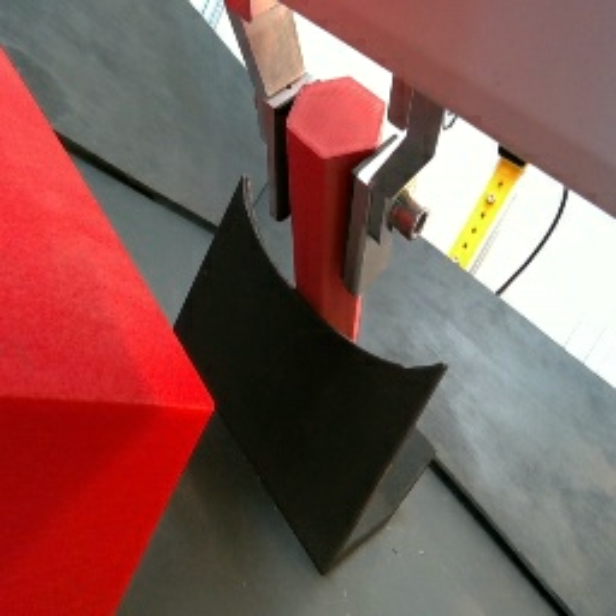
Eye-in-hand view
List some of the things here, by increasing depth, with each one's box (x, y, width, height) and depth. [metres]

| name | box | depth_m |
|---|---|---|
| red block | [0, 53, 212, 563] | 0.053 |
| red block | [286, 77, 99, 262] | 0.117 |
| black curved holder | [176, 178, 269, 395] | 0.149 |

